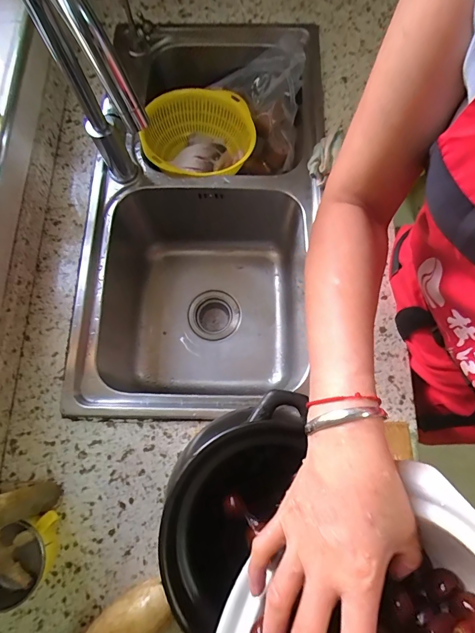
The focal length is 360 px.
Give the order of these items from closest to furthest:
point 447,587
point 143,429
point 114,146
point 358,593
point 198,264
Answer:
point 358,593 < point 447,587 < point 143,429 < point 114,146 < point 198,264

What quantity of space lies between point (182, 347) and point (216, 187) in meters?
0.32

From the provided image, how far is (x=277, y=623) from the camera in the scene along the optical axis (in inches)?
9.33

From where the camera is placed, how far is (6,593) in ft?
1.42

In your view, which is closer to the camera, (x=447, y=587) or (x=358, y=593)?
(x=358, y=593)

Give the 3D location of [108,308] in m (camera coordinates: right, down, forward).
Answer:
(-0.265, -0.016, 0.740)

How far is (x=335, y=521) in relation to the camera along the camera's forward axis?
23.3cm

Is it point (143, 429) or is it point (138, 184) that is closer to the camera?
point (143, 429)

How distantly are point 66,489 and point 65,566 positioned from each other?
9.3 cm

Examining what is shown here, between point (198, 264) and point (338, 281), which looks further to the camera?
point (198, 264)

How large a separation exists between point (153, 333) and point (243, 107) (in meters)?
0.49

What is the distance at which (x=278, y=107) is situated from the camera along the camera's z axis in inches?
27.44

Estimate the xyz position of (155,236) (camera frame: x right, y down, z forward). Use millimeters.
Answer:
(-171, -166, 749)

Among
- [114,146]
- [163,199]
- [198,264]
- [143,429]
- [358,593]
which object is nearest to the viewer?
[358,593]

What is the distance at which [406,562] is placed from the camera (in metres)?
0.25

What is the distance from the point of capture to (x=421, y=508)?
0.25 metres

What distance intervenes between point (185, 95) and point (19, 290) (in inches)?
19.18

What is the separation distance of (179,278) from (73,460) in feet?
1.43

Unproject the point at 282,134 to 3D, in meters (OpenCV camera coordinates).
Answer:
(0.090, -0.365, 0.722)

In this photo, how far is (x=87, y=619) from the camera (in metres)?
0.45

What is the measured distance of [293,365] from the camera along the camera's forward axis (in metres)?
0.69

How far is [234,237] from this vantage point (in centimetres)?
76.2

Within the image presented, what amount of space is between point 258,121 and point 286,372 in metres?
0.50
